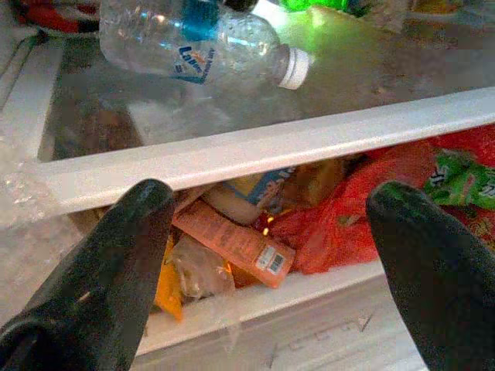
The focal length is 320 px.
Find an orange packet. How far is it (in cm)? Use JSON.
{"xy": [257, 254], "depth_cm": 35.0}
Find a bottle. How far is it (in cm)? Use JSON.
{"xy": [196, 42], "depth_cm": 21.0}
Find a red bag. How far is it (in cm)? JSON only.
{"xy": [329, 235], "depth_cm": 36.6}
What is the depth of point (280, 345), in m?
0.508
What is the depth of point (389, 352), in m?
0.595
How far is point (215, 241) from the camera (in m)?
0.347
